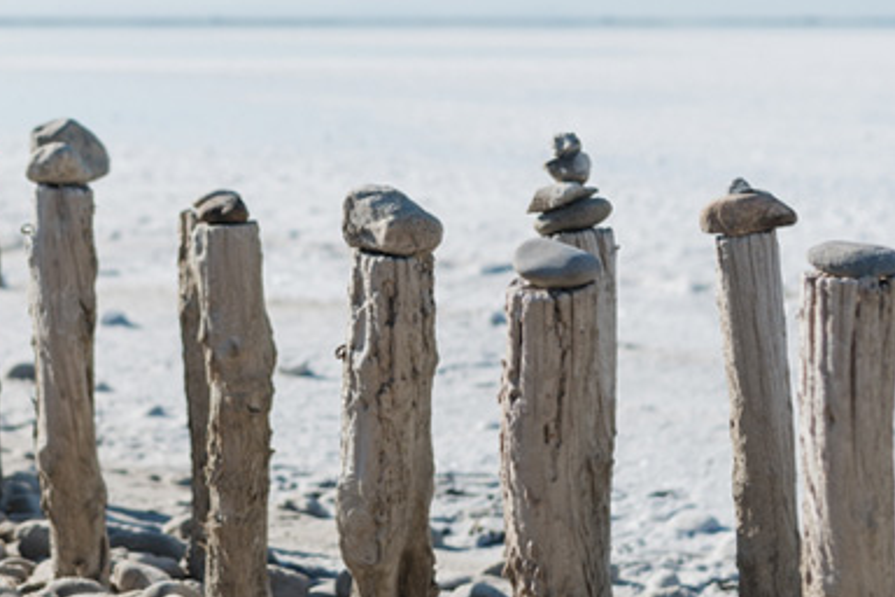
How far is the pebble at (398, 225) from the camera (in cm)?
514.8
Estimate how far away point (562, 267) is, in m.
4.68
